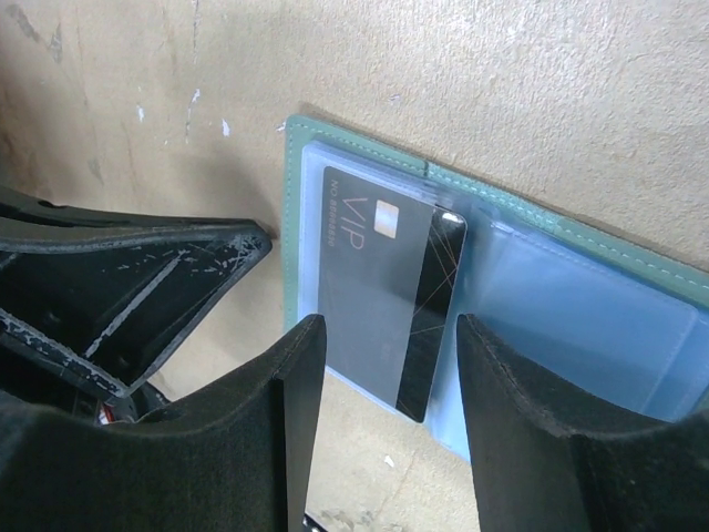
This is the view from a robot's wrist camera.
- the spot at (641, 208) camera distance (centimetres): 11
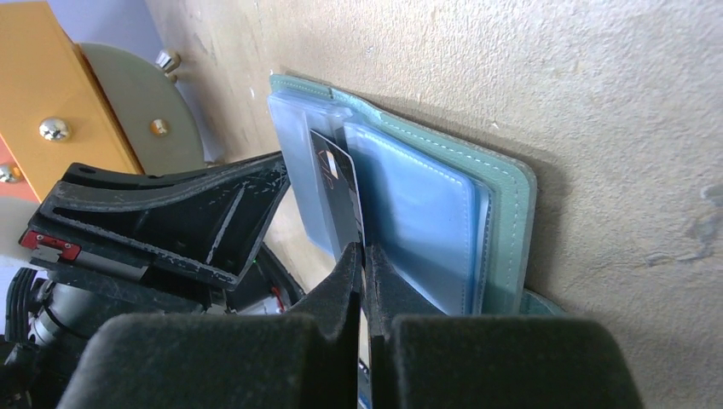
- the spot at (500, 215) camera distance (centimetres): 10
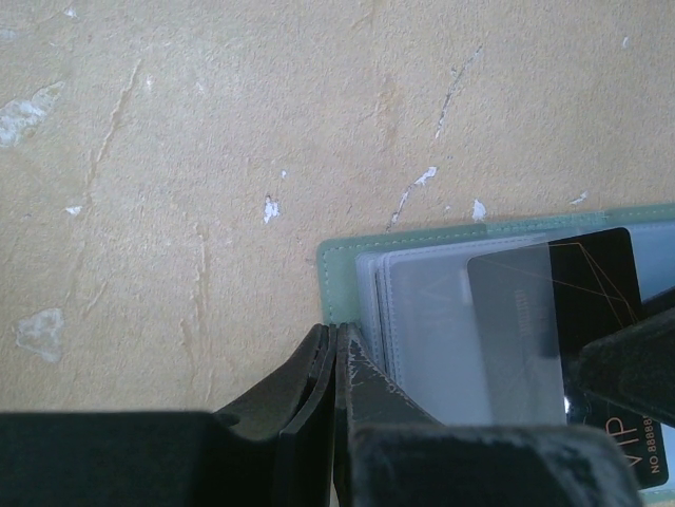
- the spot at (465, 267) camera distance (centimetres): 15
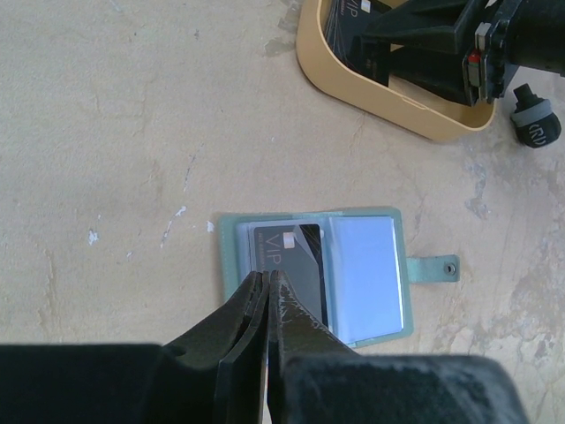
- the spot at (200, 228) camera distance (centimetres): 25
